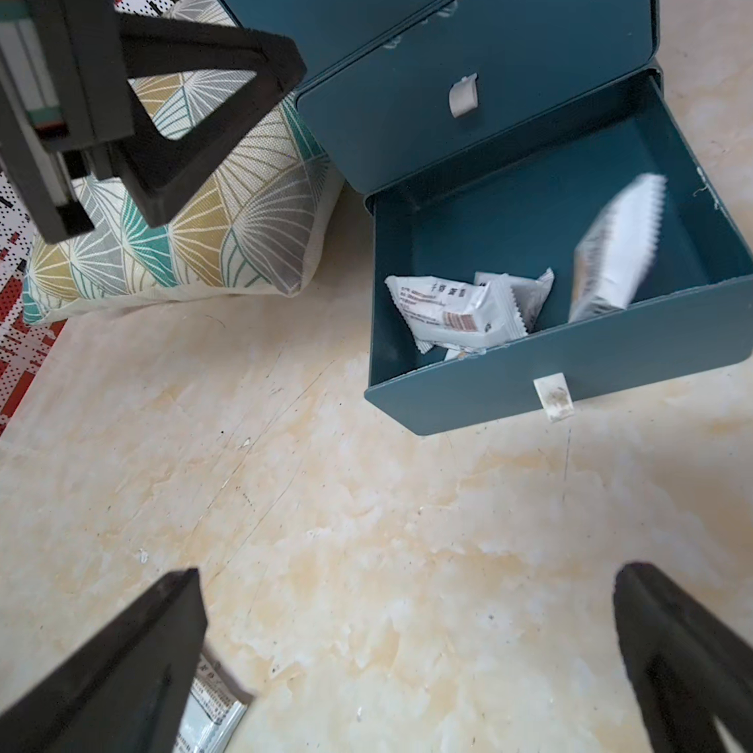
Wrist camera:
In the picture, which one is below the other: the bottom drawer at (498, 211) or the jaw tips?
the jaw tips
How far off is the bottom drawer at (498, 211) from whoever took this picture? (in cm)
34.2 cm
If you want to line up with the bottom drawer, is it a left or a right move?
right
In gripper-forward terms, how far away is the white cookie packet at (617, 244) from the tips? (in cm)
13.3 cm
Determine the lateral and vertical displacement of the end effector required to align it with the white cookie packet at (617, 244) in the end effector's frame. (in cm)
9.3 cm to the right, 3.9 cm up
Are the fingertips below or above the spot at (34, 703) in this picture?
above
